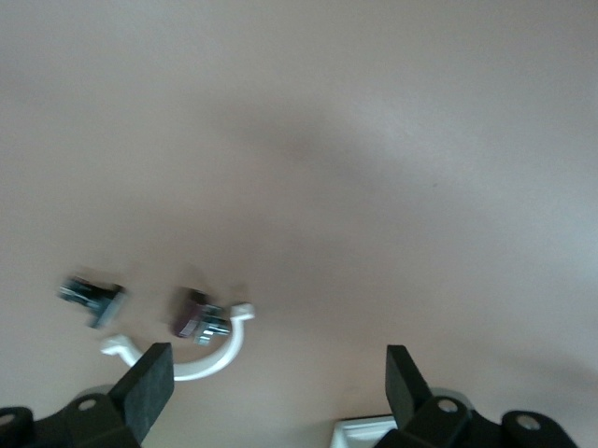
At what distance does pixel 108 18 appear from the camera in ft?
1.114

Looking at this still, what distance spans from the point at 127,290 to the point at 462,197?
0.472 meters

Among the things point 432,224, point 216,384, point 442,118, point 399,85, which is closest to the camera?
point 399,85

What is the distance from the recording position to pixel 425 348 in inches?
24.98

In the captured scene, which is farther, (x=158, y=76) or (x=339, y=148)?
(x=339, y=148)

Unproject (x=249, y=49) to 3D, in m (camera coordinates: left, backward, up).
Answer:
(0.055, -0.376, 0.187)

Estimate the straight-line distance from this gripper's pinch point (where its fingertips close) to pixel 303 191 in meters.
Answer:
0.314

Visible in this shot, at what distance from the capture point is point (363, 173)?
1.527ft

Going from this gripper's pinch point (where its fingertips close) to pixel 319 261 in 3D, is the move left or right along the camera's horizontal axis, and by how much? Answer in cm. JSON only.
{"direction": "right", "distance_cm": 3.4}

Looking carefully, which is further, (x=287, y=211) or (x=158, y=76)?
(x=287, y=211)

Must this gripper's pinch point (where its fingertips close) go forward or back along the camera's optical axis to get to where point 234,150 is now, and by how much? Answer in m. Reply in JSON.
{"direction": "forward", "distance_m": 0.254}

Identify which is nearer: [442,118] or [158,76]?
[158,76]

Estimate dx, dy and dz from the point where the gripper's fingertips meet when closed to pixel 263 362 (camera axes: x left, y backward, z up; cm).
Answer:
(4.9, -40.2, -14.9)

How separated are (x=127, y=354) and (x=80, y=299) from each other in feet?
0.326

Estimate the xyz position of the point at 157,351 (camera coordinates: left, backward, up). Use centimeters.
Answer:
(5.6, -14.0, -4.8)

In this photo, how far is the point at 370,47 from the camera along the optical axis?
402 millimetres

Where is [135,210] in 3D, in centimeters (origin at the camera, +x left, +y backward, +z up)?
(19.4, -42.2, 2.1)

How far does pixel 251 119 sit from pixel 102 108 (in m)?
0.154

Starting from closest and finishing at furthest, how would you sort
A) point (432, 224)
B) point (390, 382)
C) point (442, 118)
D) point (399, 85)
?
point (390, 382) → point (399, 85) → point (442, 118) → point (432, 224)

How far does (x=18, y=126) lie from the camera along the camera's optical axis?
36.1 cm

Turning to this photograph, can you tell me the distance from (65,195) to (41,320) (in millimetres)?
178

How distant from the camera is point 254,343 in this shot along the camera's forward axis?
54.6 centimetres

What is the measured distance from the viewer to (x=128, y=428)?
8.9cm

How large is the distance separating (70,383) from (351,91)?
544 mm

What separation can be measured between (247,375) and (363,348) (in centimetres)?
19.3

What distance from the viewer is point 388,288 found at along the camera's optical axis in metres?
0.557

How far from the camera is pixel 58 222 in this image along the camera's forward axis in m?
0.409
